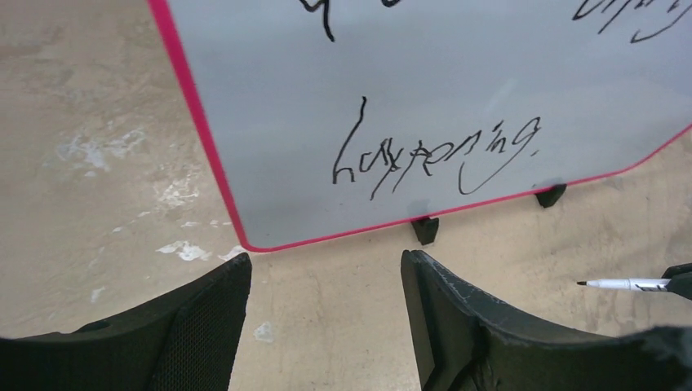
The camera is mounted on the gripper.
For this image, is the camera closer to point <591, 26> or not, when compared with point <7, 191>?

Yes.

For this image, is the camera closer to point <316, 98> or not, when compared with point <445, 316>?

No.

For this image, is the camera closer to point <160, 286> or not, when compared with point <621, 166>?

Yes.

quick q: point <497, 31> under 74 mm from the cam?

No.

